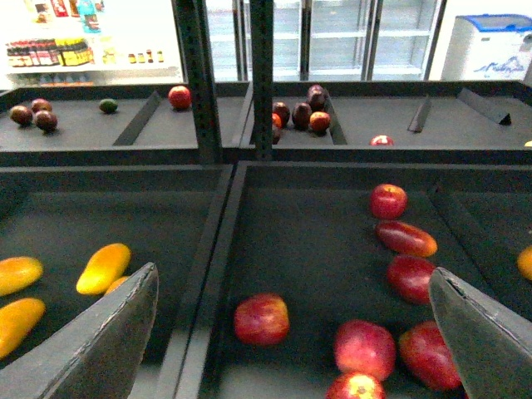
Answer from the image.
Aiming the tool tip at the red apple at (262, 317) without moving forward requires 15 millimetres to the left and 322 millimetres down.
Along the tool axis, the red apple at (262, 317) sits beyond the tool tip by 263 millimetres.
